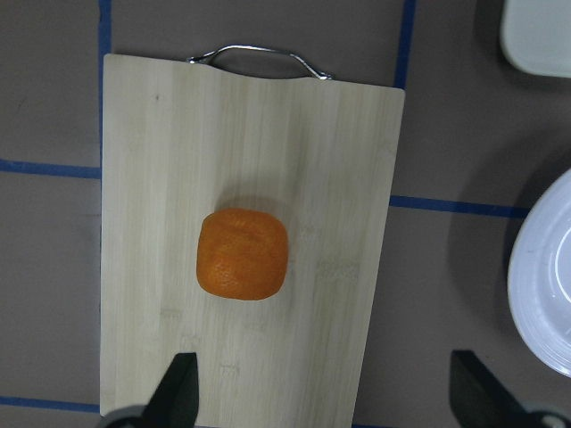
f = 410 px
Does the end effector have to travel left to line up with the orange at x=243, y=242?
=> yep
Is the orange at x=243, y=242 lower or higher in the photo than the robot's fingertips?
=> higher
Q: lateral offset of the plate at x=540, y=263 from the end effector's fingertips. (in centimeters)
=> right 20
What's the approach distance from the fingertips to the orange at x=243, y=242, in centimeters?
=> 14
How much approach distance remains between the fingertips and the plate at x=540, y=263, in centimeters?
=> 20
